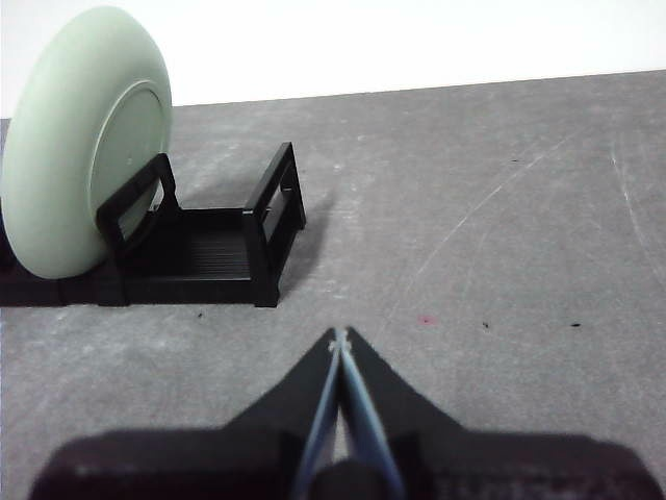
Prompt: Which one is closer up, the point at (581, 89) or the point at (137, 34)?
Response: The point at (137, 34).

Prompt: What's the distance to the point at (4, 352) from the camera position in millimetres? A rough figure will do.
Response: 325 mm.

Prompt: Which one is more distant from the lens: the point at (638, 241) or the point at (190, 126)?
Response: The point at (190, 126).

Prompt: Estimate the camera's range to the point at (142, 70). (Unit: millimetres) A rough figure will do.
Response: 323 mm.

Prompt: How far does the camera sit from the point at (594, 239) in millimetres? A rough figure will do.
Response: 359 mm.

Prompt: How long would a straight line from the point at (142, 70) to the point at (581, 89) be in millimetres? A rough figure will do.
Response: 574 mm.

